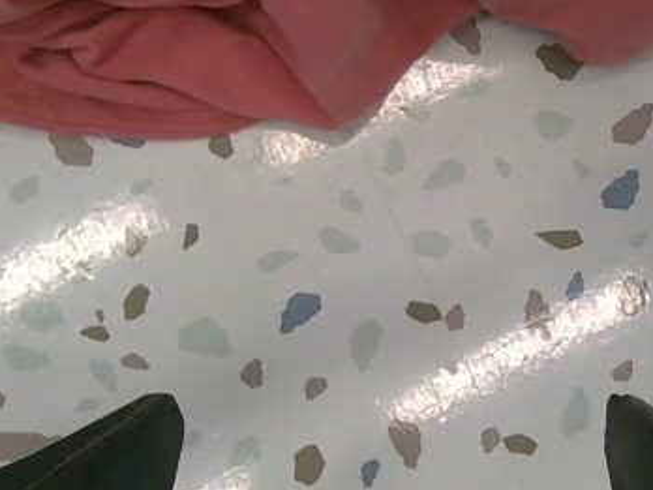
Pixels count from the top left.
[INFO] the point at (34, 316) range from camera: 29 centimetres.
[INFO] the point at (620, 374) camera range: 28 centimetres.
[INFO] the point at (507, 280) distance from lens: 28 centimetres.
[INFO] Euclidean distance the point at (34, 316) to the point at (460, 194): 17 centimetres.
